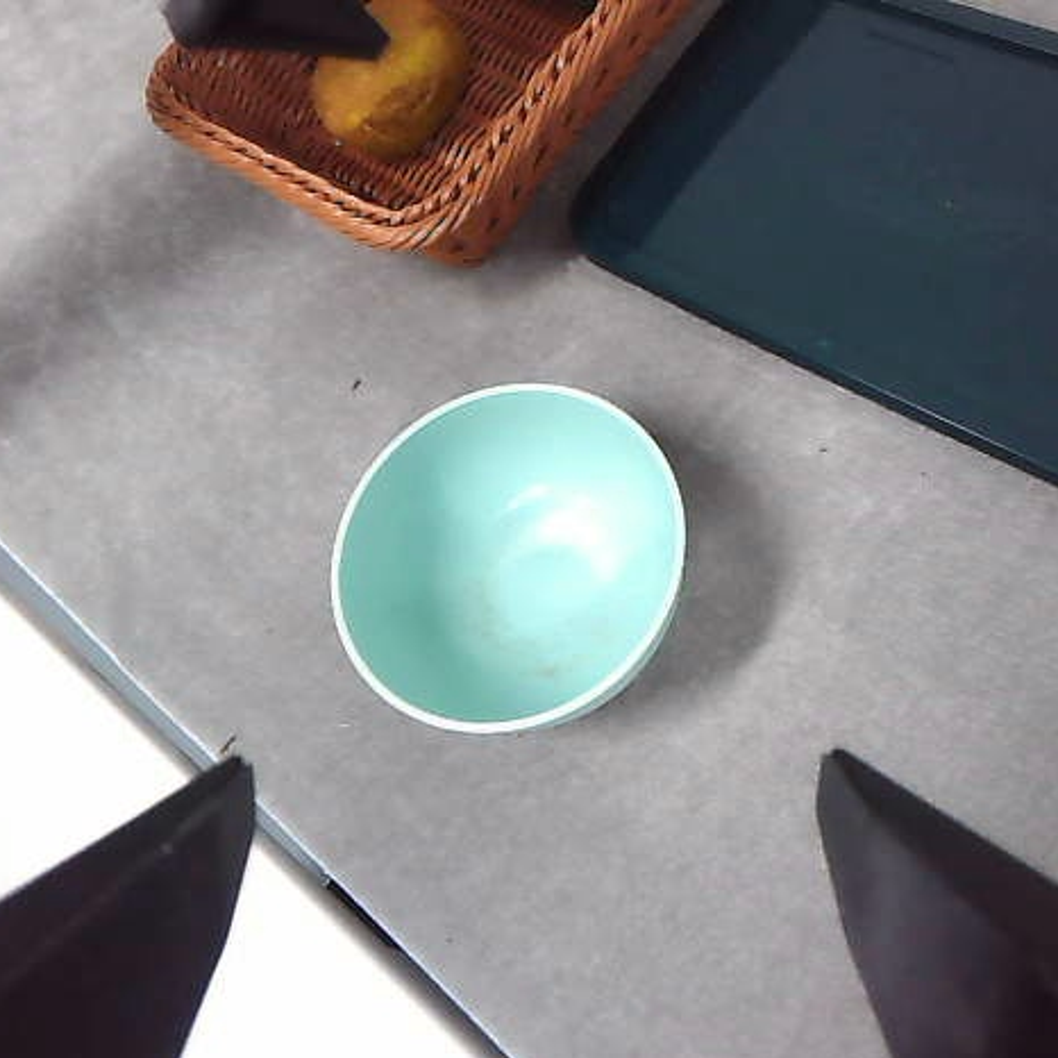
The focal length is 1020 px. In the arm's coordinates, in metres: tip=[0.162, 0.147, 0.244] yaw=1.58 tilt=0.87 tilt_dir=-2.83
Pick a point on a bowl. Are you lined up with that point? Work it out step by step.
Bowl: pixel (511, 557)
Spot straight below the gripper: (776, 940)
Offset right in the picture ≈ -0.084 m
Offset up in the picture ≈ 0.135 m
Picture right, in the arm's axes = (cos(yaw), sin(yaw)) = (cos(1.58), sin(1.58)) = (-0.009, 1.000)
Picture up, in the arm's axes = (-sin(yaw), cos(yaw)) = (-1.000, -0.009)
Move = offset right × picture right + offset up × picture up = -0.084 × (-0.009, 1.000) + 0.135 × (-1.000, -0.009) = (-0.134, -0.085) m
Goal = tip + move = (0.162, 0.147) + (-0.134, -0.085) = (0.028, 0.062) m
Length of the move = √((-0.134)² + (-0.085)²) = 0.159 m
Lined up (within 0.02 m)? 0.159 ≥ 0.02, so no
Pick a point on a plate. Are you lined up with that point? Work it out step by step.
Plate: pixel (927, 228)
Spot straight below the gripper: (776, 940)
Offset right in the picture ≈ 0.079 m
Offset up in the picture ≈ 0.244 m
Picture right, in the arm's axes = (cos(yaw), sin(yaw)) = (cos(1.58), sin(1.58)) = (-0.009, 1.000)
Picture up, in the arm's axes = (-sin(yaw), cos(yaw)) = (-1.000, -0.009)
Move = offset right × picture right + offset up × picture up = 0.079 × (-0.009, 1.000) + 0.244 × (-1.000, -0.009) = (-0.245, 0.077) m
Goal = tip + move = (0.162, 0.147) + (-0.245, 0.077) = (-0.083, 0.224) m
Length of the move = √((-0.245)² + 0.077²) = 0.257 m
Lined up (within 0.02 m)? 0.257 ≥ 0.02, so no
